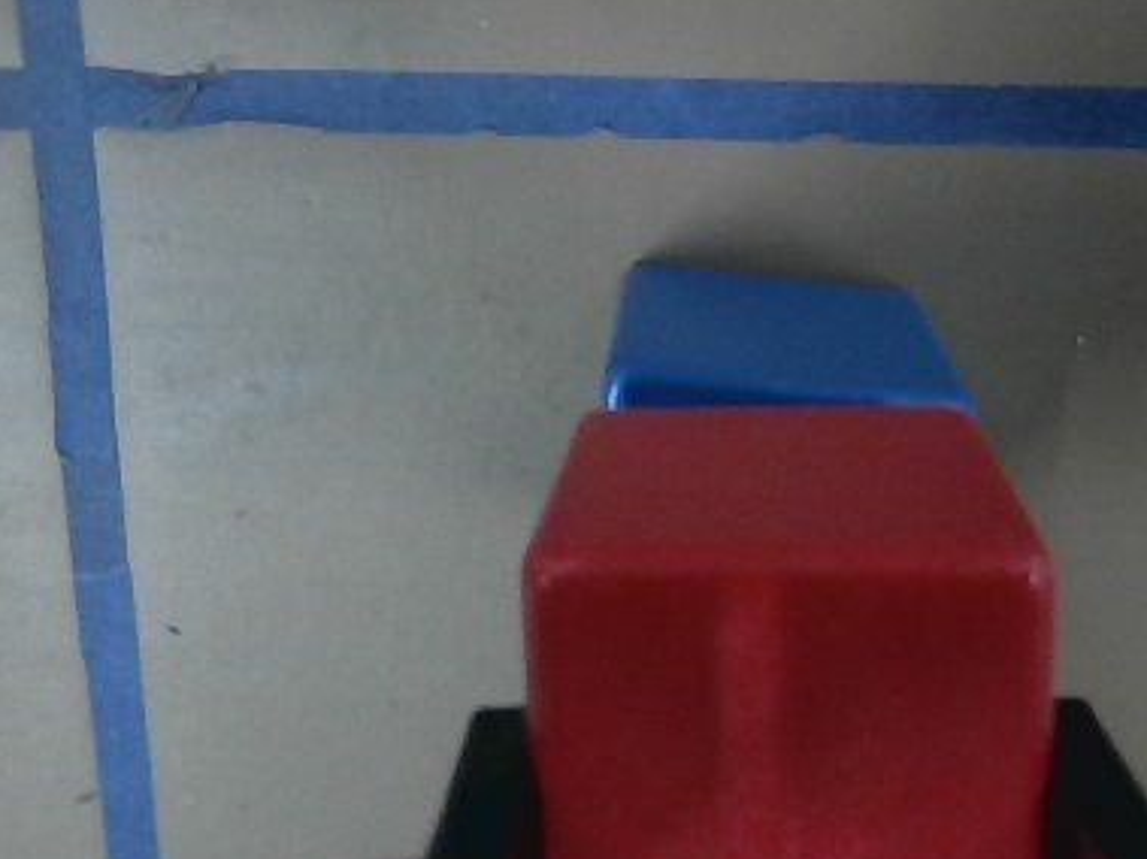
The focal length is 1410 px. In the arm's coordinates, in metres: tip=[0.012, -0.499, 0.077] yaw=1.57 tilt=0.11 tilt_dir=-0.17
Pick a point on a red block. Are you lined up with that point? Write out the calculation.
Red block: pixel (785, 730)
Going straight down, the gripper lands at: (775, 778)
Offset right in the picture: about 0.000 m
Offset up in the picture: about 0.018 m
Picture right, in the arm's axes = (cos(yaw), sin(yaw)) = (cos(1.57), sin(1.57)) = (0.001, 1.000)
Picture up, in the arm's axes = (-sin(yaw), cos(yaw)) = (-1.000, 0.001)
Move = offset right * picture right + offset up * picture up = 0.000 * (0.001, 1.000) + 0.018 * (-1.000, 0.001) = (-0.018, 0.000) m
Goal = tip + move = (0.012, -0.499) + (-0.018, 0.000) = (-0.006, -0.499) m
Distance to move = sqrt((-0.018)^2 + 0.000^2) = 0.018 m
Lined up (within 0.02 m)? 0.018 < 0.02, so yes
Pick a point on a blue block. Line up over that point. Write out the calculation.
Blue block: pixel (773, 340)
Going straight down, the gripper lands at: (775, 778)
Offset right in the picture: about 0.002 m
Offset up in the picture: about 0.038 m
Picture right, in the arm's axes = (cos(yaw), sin(yaw)) = (cos(1.57), sin(1.57)) = (0.001, 1.000)
Picture up, in the arm's axes = (-sin(yaw), cos(yaw)) = (-1.000, 0.001)
Move = offset right * picture right + offset up * picture up = 0.002 * (0.001, 1.000) + 0.038 * (-1.000, 0.001) = (-0.038, 0.002) m
Goal = tip + move = (0.012, -0.499) + (-0.038, 0.002) = (-0.026, -0.497) m
Distance to move = sqrt((-0.038)^2 + 0.002^2) = 0.038 m
Lined up to begin with (within 0.02 m)? 0.038 >= 0.02, so no
